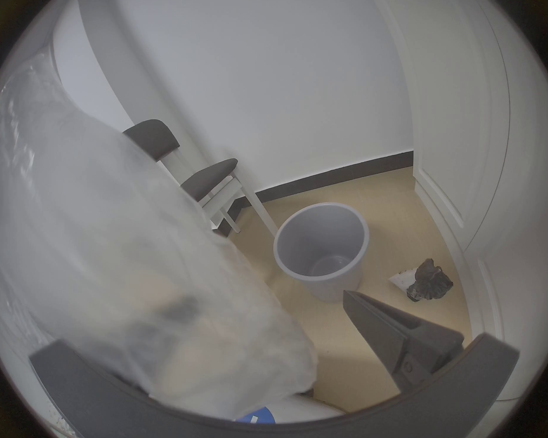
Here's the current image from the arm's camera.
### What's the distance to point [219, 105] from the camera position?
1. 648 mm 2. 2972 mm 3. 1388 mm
1

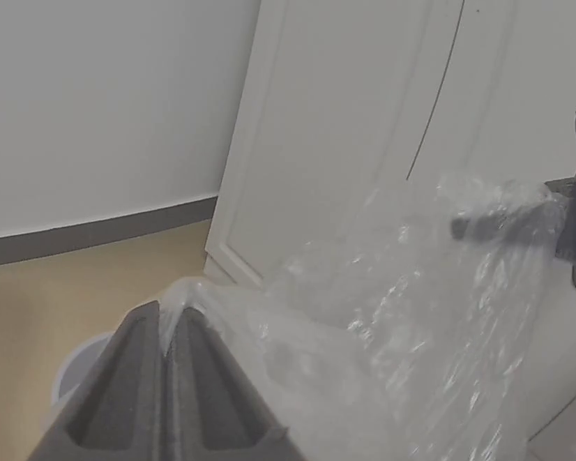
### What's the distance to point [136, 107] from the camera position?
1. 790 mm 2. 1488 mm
1

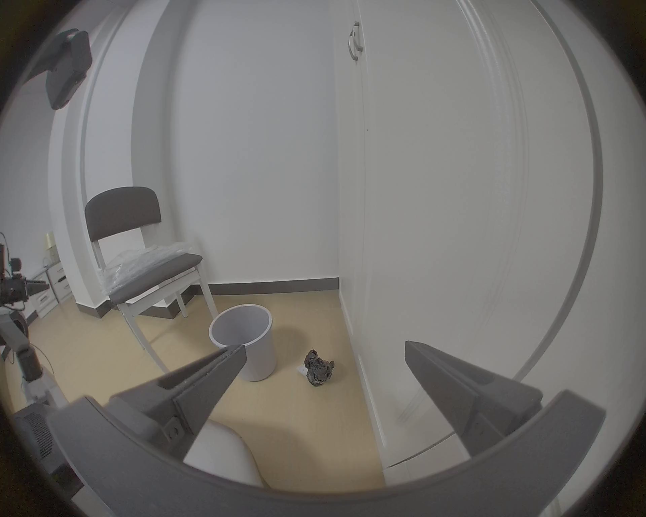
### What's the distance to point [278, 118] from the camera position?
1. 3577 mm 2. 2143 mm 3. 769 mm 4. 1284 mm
3

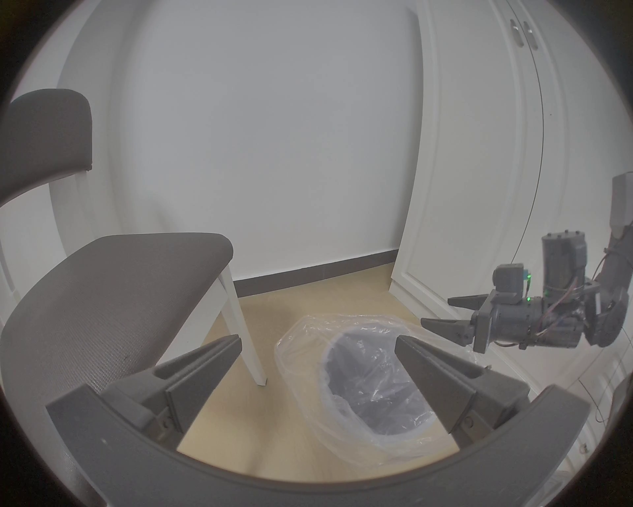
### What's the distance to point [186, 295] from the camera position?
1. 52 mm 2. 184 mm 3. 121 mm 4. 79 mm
3

